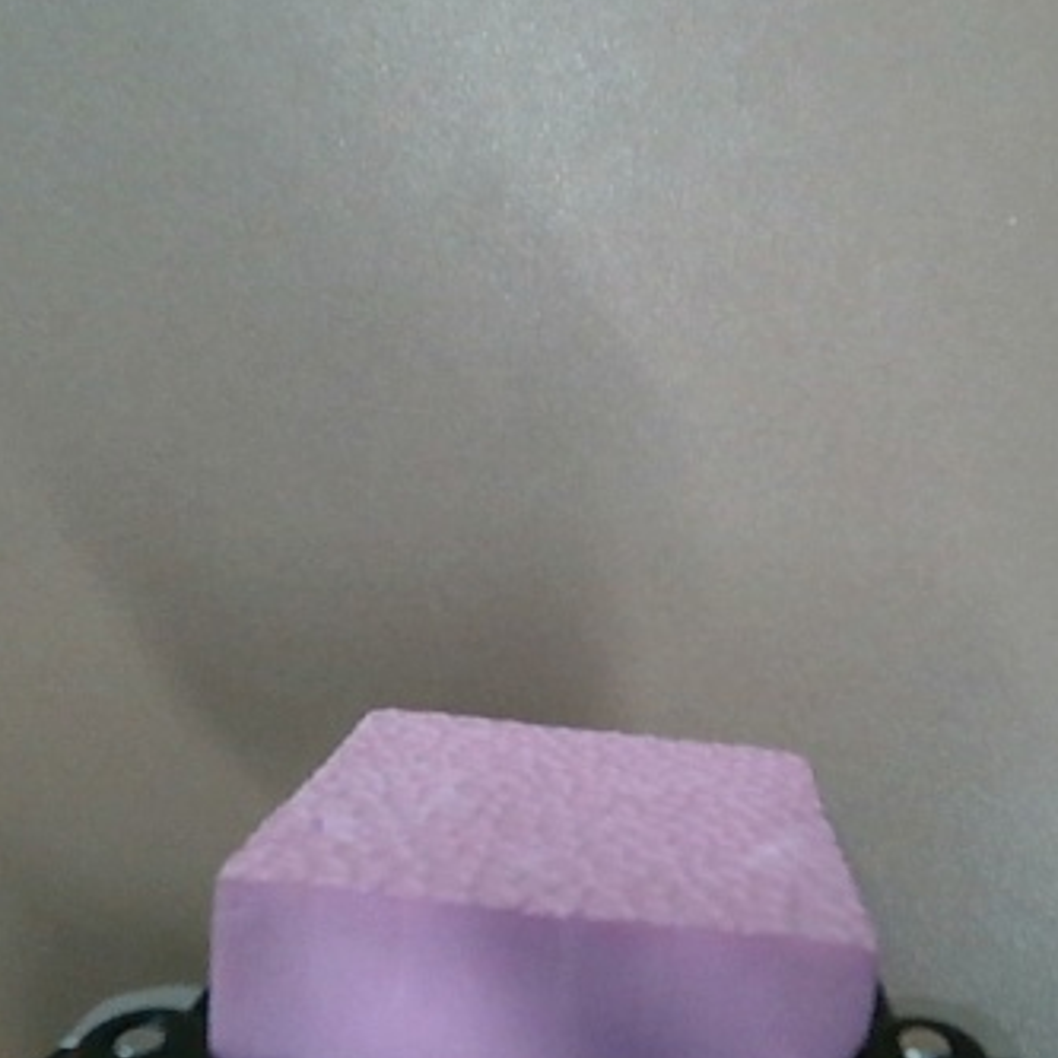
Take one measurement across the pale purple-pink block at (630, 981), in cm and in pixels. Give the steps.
Actual size ≈ 5.9 cm
Edge pixels: (214, 981), (875, 981)
Apparent size = 875 - 214 = 661 px
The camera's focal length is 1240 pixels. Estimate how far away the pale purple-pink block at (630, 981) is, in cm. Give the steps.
Depth = focal length · actual size / apparent size = 1240 · 5.9 / 661 = 11.1 cm
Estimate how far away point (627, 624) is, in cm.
22.5
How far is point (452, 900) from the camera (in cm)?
10.6
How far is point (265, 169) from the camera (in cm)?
22.1
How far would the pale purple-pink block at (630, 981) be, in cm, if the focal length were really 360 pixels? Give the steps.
Depth = focal length · actual size / apparent size = 360 · 5.9 / 661 = 3.2 cm
